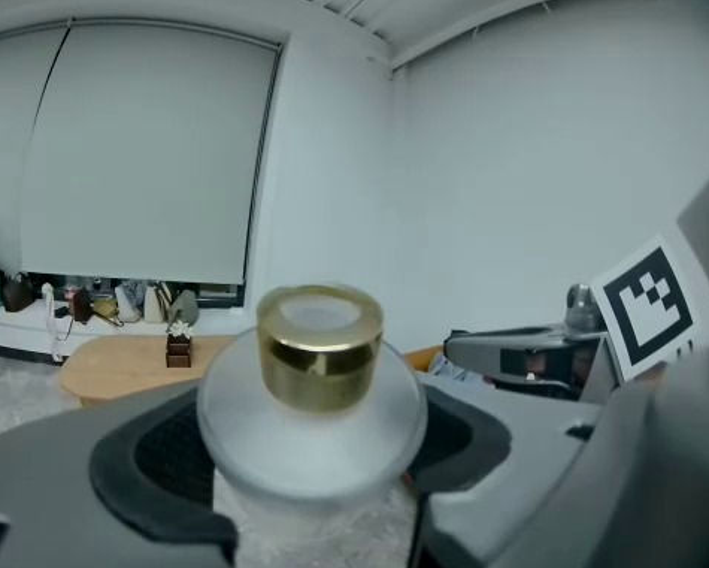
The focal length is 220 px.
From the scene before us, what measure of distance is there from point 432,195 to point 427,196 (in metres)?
0.038

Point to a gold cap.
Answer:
(320, 344)

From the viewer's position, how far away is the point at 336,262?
5.853 feet

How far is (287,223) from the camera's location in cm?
146.2

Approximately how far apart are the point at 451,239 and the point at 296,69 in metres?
1.665

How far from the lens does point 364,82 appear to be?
61.63 inches

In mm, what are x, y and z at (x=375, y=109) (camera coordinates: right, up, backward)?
(242, 1518, -1689)

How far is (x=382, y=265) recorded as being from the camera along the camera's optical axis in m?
1.968

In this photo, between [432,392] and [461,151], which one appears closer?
[432,392]

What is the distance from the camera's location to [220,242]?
1.386m

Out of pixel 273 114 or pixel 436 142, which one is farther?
pixel 436 142

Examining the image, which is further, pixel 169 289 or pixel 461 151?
pixel 461 151

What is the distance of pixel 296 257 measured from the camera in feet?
5.135

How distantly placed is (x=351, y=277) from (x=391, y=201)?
74.2cm

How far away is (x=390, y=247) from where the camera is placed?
1.910 m

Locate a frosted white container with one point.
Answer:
(311,426)

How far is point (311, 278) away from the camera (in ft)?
5.510

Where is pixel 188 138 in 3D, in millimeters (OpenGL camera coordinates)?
(-1060, 974, -1056)

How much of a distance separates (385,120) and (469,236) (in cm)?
129.2
